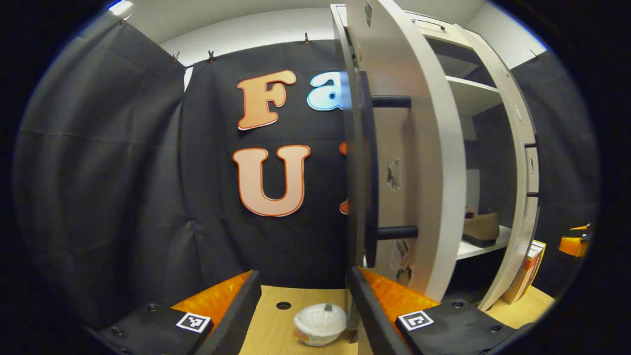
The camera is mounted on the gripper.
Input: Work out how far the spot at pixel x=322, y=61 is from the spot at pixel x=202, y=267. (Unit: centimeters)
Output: 125.0 centimeters
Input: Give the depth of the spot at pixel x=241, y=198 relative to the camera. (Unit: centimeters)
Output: 80.3 centimeters
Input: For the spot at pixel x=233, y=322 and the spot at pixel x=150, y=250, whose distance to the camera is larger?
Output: the spot at pixel x=150, y=250
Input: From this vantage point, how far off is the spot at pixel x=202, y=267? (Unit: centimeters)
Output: 69.0 centimeters
